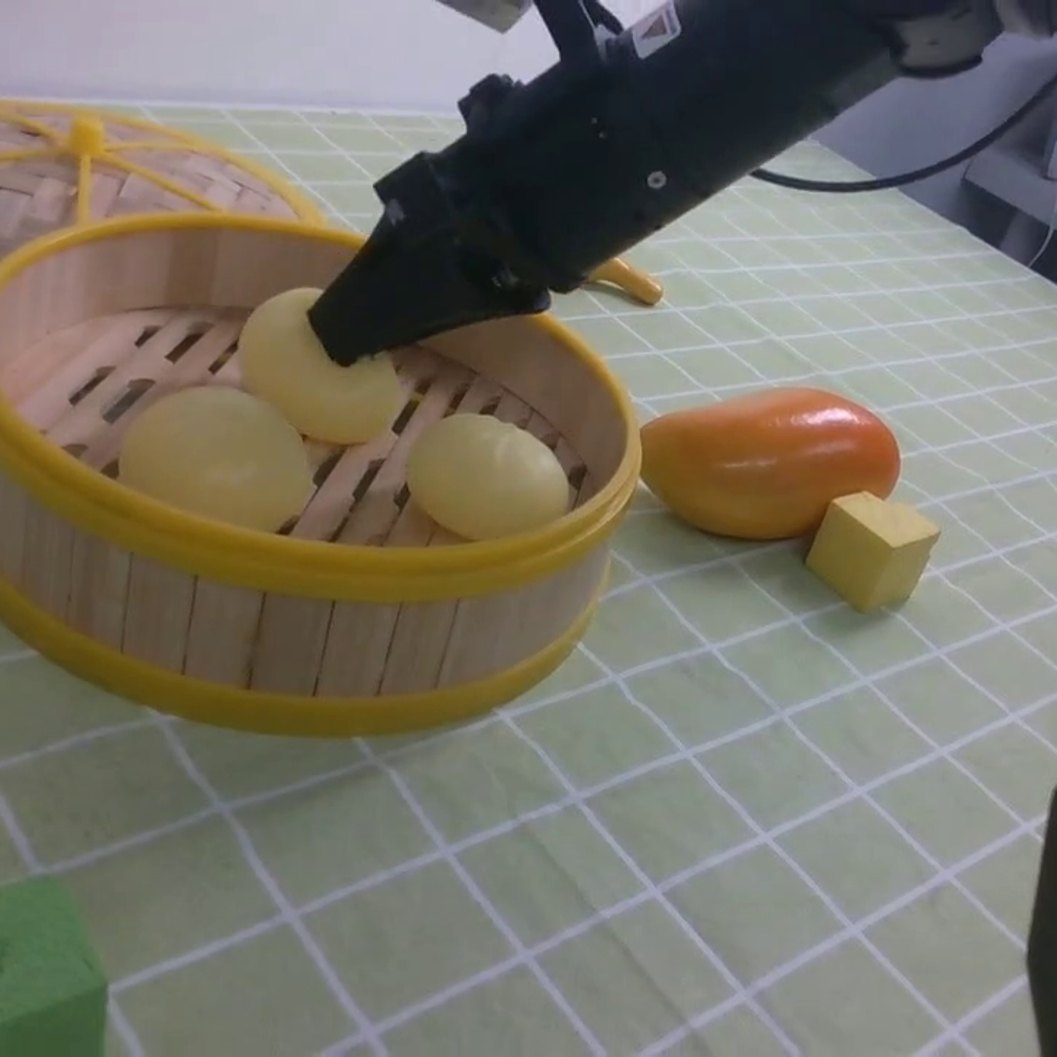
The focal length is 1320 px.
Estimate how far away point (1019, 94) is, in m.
1.429
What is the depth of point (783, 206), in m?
0.994
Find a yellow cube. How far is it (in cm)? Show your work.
Pixel: (875, 538)
Edge pixels: (818, 530), (921, 575)
Size in the image = sqrt((921 - 818)^2 + (575 - 530)^2) = 112 px
Physical size ≈ 4.7 cm
Depth = focal length * physical size / size in the image = 1320 * 4.7 / 112 = 55.4 cm
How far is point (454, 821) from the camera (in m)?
0.381
